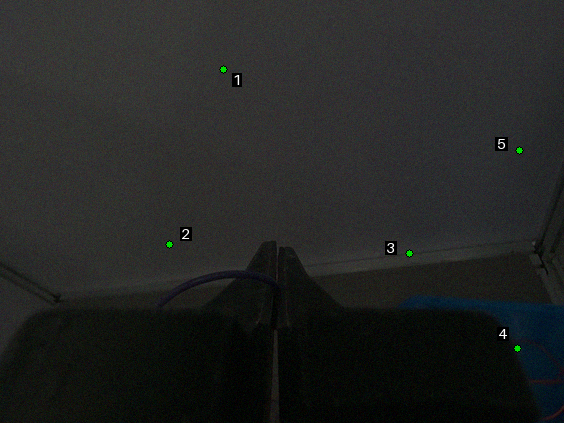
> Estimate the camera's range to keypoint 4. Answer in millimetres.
512 mm.
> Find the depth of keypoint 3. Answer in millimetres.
688 mm.
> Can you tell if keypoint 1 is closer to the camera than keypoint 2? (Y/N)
Y.
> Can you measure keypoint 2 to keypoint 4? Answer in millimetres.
649 mm.
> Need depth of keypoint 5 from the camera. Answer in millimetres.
488 mm.
